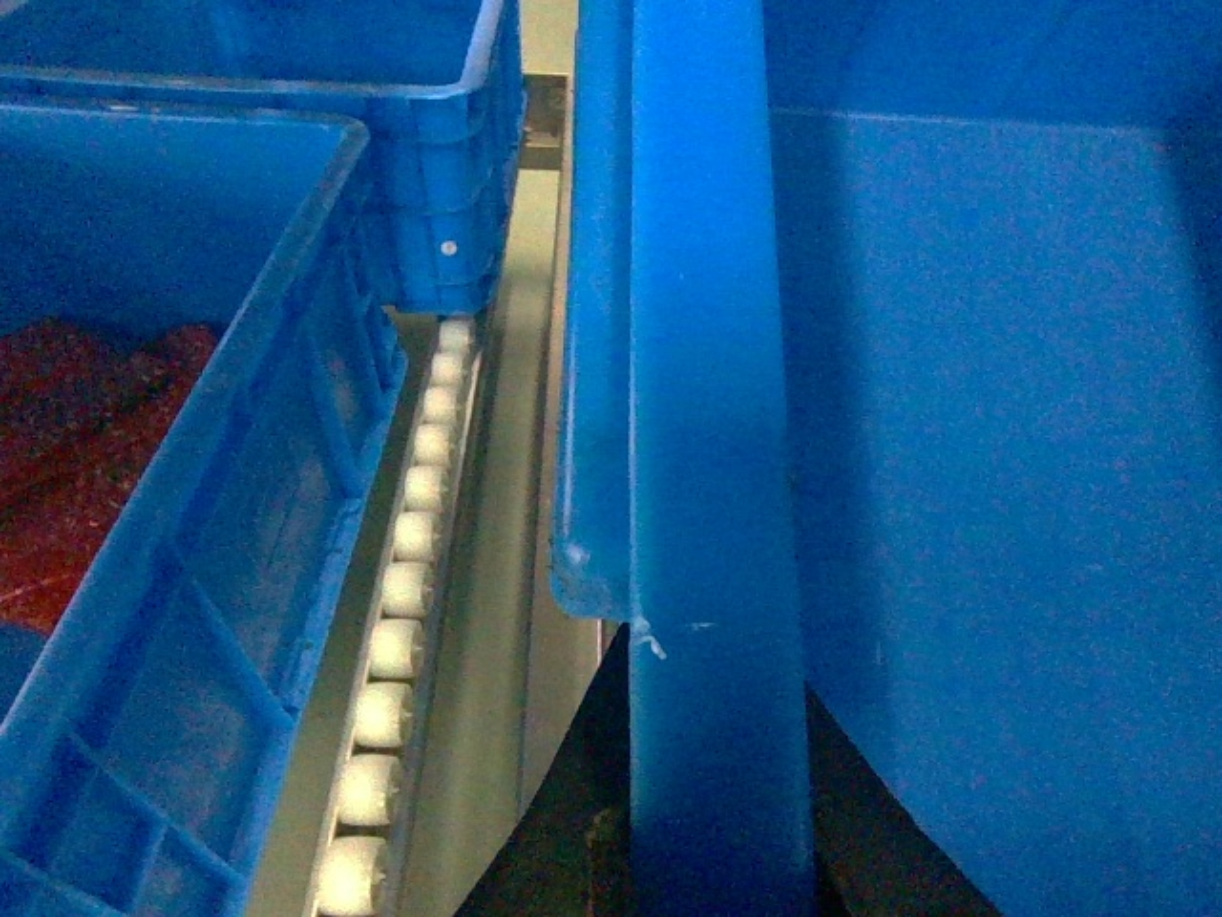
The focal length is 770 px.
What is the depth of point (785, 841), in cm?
6.4
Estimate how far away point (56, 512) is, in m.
0.419
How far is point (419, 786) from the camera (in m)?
0.369
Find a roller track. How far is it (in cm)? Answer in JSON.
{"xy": [392, 633], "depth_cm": 40.7}
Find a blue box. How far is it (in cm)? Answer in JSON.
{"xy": [193, 497], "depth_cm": 26.2}
